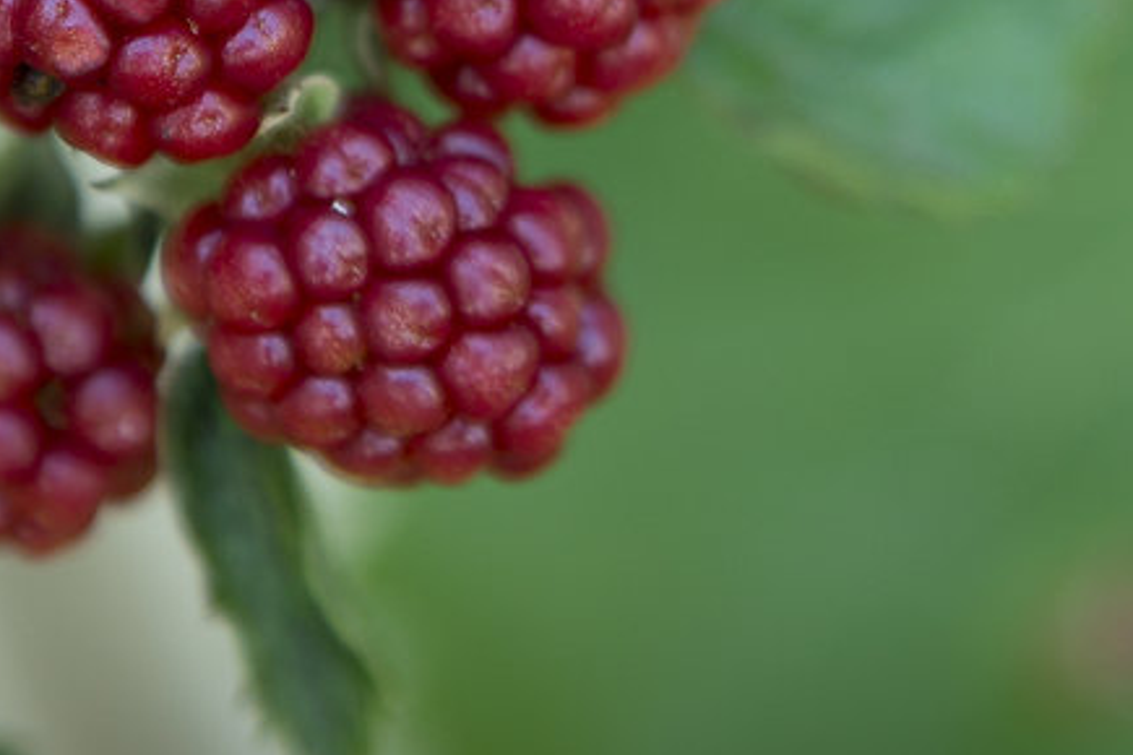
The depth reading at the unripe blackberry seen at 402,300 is 13.7 cm.
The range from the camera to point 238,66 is 13.7 cm.
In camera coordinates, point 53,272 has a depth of 14.8 cm.
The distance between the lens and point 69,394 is 14.7 cm.
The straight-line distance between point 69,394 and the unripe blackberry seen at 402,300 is 1.7 cm.
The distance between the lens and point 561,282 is 14.2 cm.
